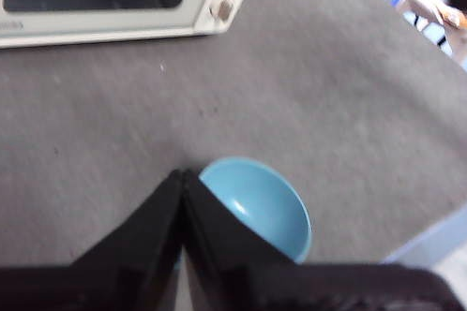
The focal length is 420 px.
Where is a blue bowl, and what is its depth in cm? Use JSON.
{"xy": [263, 200], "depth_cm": 46.3}
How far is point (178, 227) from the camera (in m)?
0.112
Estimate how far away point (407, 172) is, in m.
0.603
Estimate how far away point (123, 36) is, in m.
0.558
